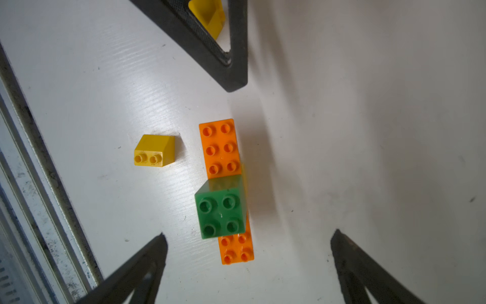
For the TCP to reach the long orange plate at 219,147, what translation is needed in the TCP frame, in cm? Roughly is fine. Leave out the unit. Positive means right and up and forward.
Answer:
[-2, 2, 8]
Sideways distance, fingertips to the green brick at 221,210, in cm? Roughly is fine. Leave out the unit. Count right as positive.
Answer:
-2
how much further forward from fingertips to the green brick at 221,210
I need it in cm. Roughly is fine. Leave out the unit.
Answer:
3
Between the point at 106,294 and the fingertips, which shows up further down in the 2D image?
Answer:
the point at 106,294
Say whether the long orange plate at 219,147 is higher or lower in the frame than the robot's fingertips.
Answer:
higher
